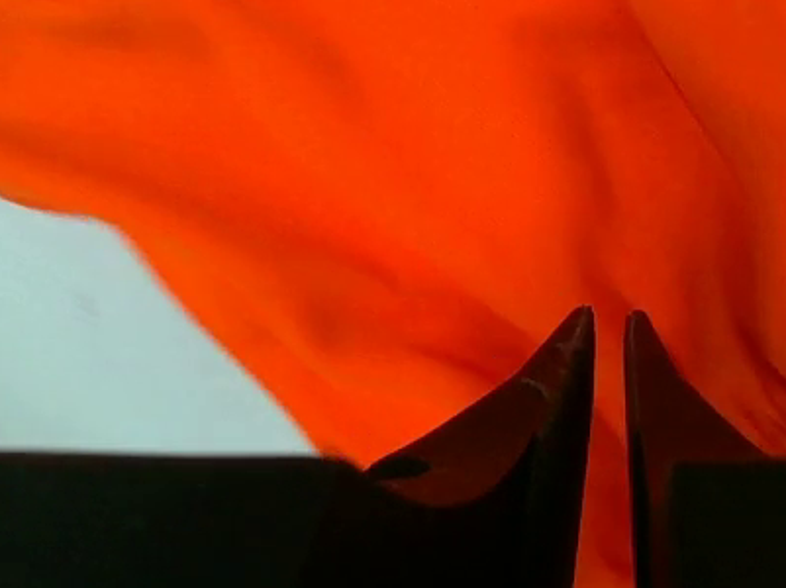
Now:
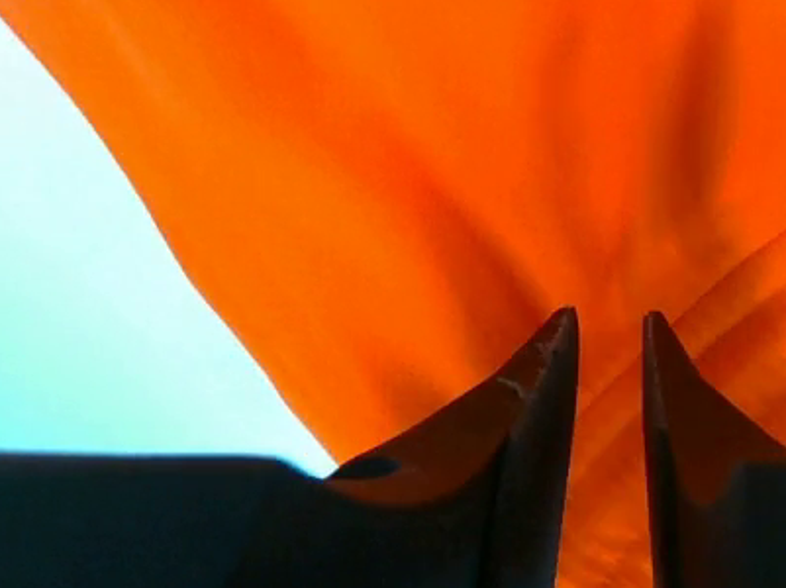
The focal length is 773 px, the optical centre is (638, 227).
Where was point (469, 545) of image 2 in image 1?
on the gripper
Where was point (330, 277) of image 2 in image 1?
hidden
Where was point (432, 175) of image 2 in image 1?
hidden
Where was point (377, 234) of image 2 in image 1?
hidden
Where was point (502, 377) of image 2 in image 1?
on the gripper
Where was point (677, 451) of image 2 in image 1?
on the gripper
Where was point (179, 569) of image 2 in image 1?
on the gripper
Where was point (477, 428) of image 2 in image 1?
on the gripper
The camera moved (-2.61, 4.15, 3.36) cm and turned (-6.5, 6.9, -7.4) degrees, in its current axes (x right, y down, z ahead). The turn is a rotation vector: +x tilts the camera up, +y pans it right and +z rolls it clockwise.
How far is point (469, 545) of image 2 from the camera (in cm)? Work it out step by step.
Match in image 1: it moves with the camera, so can't triangulate
Estimated depth ~ 7.5 cm
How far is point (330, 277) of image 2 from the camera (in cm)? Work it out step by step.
Match in image 1: hidden, so can't triangulate
Estimated depth ~ 17.4 cm
